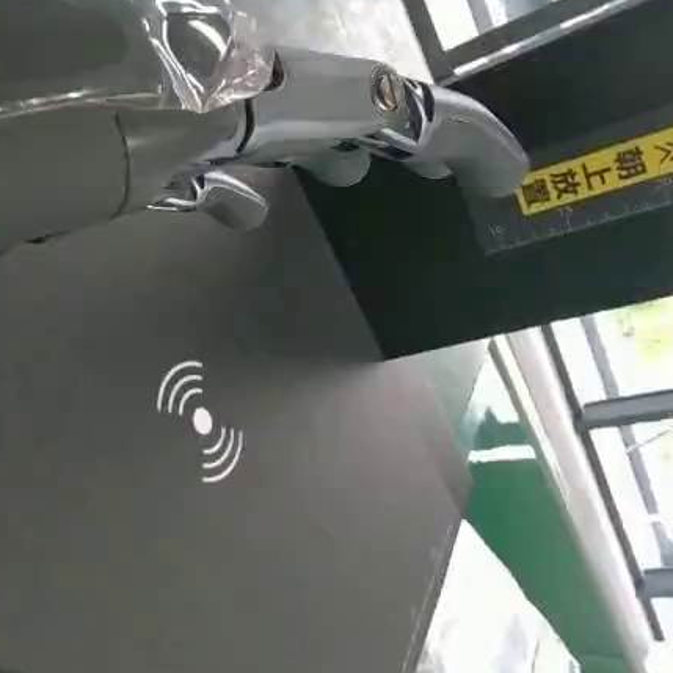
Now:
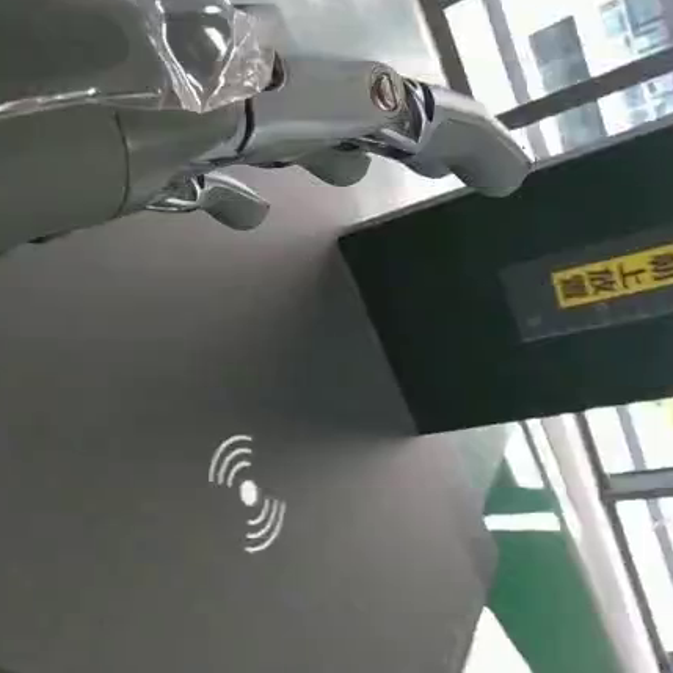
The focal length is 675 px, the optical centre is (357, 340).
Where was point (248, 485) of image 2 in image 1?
[201, 412]
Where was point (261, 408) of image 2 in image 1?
[218, 340]
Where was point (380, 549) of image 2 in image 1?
[349, 476]
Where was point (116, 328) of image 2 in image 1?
[41, 249]
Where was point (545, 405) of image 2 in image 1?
[514, 320]
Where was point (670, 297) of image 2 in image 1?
[637, 196]
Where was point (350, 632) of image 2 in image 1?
[321, 560]
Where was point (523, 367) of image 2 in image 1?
[487, 282]
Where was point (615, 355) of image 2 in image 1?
[581, 262]
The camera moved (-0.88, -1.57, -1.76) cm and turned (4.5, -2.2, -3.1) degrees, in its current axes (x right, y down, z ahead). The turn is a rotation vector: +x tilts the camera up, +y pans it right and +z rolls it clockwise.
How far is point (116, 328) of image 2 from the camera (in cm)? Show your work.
In image 1: (41, 249)
Lens distortion: small
Corrected for the turn = (41, 249) rotated by (-4.5, 2.2, 3.1) degrees = (78, 288)
Shift in y = 288 − 328 = -40 px
Pixels from centre = 288 − 340 = -52 px
Depth = (focal length × move down − pixels from centre × move ahead) ÷ shift = (675 × (-1.57) − (-52) × (-1.76)) ÷ (-40) = (-1059.75 − 91.52) ÷ (-40) = -1151.27 ÷ (-40) = 28.8 cm
